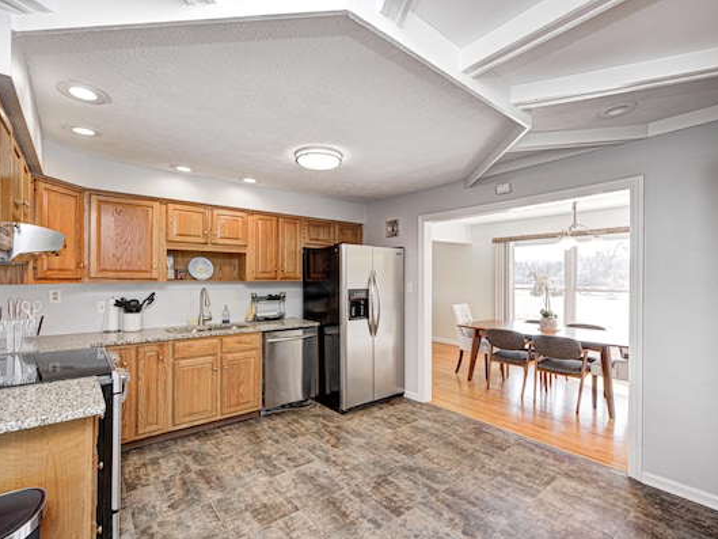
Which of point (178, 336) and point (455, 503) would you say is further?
point (178, 336)

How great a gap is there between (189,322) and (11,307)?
58.0 inches

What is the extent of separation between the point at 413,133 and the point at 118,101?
5.81 ft

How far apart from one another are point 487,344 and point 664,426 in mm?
2335

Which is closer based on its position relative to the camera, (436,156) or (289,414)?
(436,156)

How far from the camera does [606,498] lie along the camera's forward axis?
2.27 meters

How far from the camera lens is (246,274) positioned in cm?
365

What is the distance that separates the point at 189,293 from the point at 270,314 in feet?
2.95

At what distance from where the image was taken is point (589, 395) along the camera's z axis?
4358 mm

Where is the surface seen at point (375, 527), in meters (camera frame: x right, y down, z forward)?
(0.08, 1.44, 1.95)

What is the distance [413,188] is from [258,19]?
2.79m

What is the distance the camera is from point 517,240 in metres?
6.48

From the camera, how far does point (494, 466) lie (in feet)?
8.61

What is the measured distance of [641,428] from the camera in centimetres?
249

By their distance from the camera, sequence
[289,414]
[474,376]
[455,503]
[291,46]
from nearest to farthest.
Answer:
1. [291,46]
2. [455,503]
3. [289,414]
4. [474,376]

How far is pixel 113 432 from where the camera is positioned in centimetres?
171

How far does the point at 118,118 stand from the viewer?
213 cm

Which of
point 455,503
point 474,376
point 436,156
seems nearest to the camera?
point 455,503

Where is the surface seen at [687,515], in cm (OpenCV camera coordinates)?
(191, 144, 214)

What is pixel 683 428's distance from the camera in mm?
2332

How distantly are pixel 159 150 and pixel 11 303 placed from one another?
141 centimetres

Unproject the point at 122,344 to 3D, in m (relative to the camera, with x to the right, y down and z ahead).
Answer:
(-1.83, 0.58, 2.63)

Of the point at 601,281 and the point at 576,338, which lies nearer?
the point at 576,338
